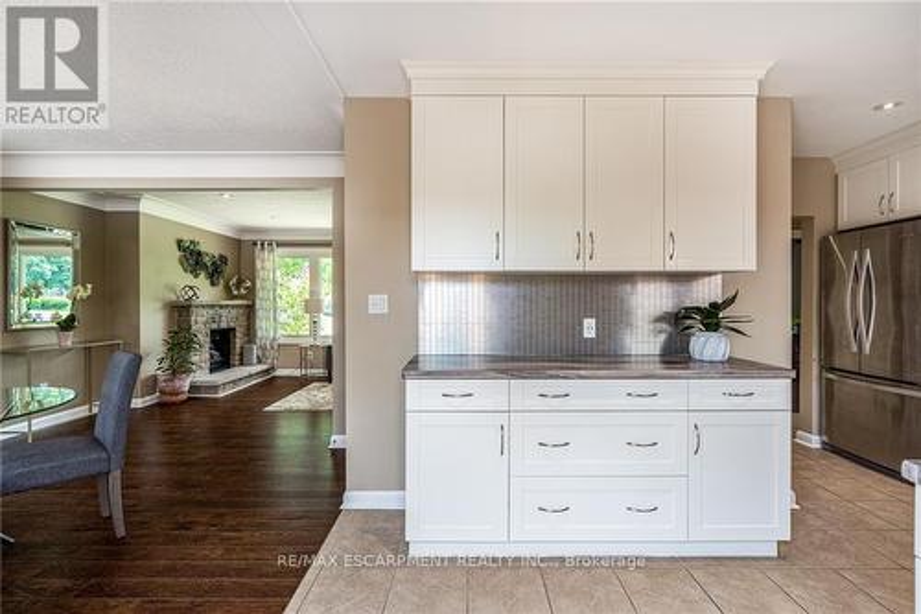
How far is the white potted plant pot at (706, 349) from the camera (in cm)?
274.6
